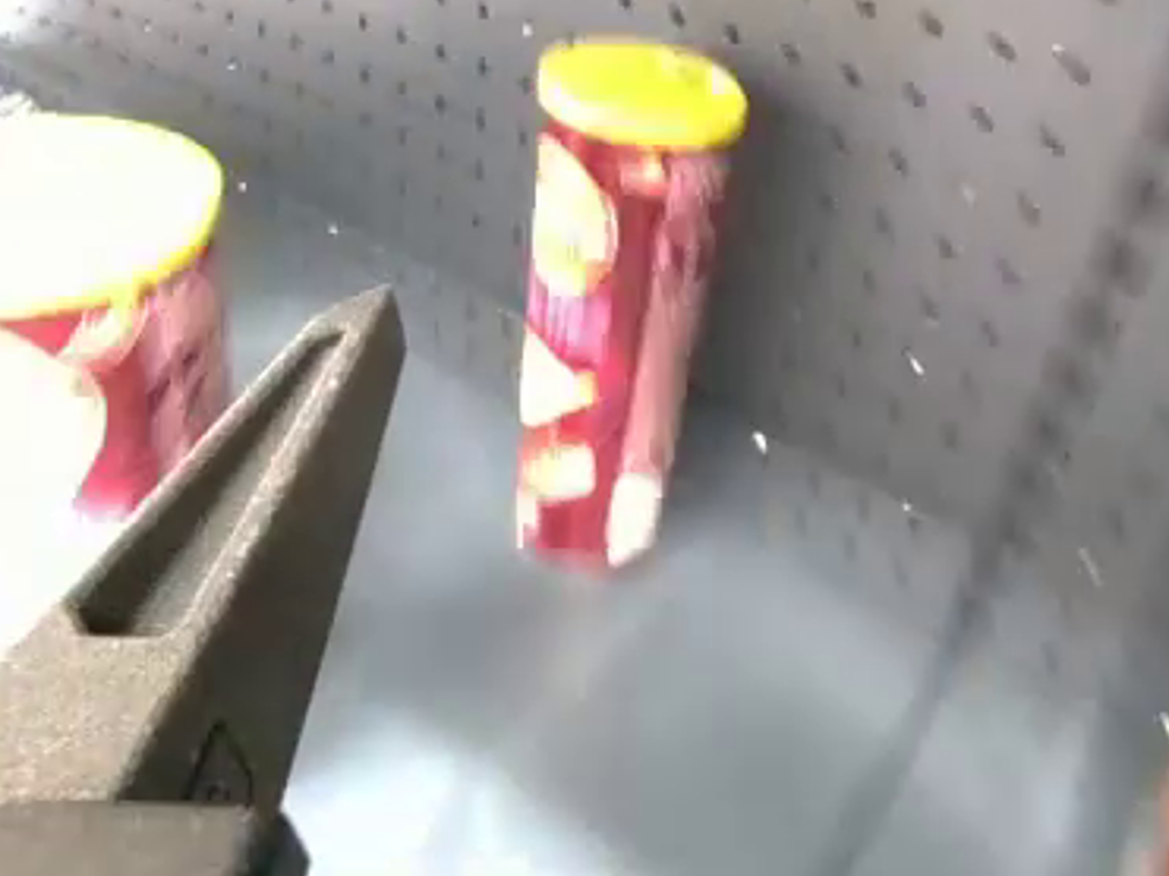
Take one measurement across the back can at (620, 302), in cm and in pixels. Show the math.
Physical span ~ 6.1 cm
Edge pixels: (526, 297), (699, 307)
Span in pixels = sqrt((699 - 526)**2 + (307 - 297)**2) = 173 px
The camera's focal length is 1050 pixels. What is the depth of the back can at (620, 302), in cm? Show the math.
Distance = focal length * physical span / span in pixels = 1050 * 6.1 / 173 = 37.0 cm
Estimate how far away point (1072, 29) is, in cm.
30.5
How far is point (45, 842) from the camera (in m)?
0.060
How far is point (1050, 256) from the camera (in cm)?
33.6
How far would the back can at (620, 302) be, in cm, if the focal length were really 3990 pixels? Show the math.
Distance = focal length * physical span / span in pixels = 3990 * 6.1 / 173 = 140.7 cm
